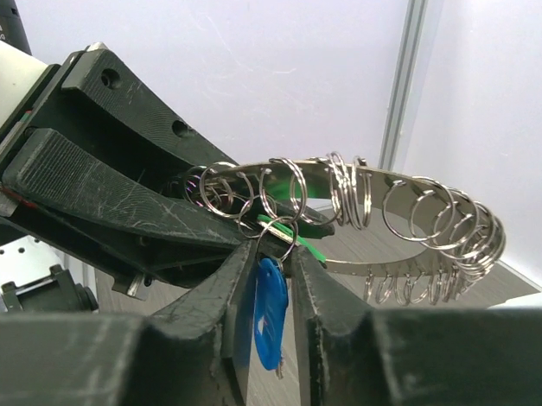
Which is further into the scene, the point at (131, 151) or the point at (356, 128)? Format: JSON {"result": "point at (356, 128)"}
Which is closer to where the photo was taken from, the point at (232, 101) or the point at (1, 55)? Format: JSON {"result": "point at (1, 55)"}
depth check: the point at (241, 352) beyond the point at (182, 54)? Format: JSON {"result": false}
So how far away from us is the point at (462, 168) in this picture? I need it in centimeters. Format: JSON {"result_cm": 79.0}
Can you estimate how far the point at (1, 55) is from the point at (182, 54)? I need it in centimeters. Format: JSON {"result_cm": 58.4}
Say how far the point at (356, 128) is from the point at (232, 101). I need it in centimeters. Format: JSON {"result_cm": 32.5}
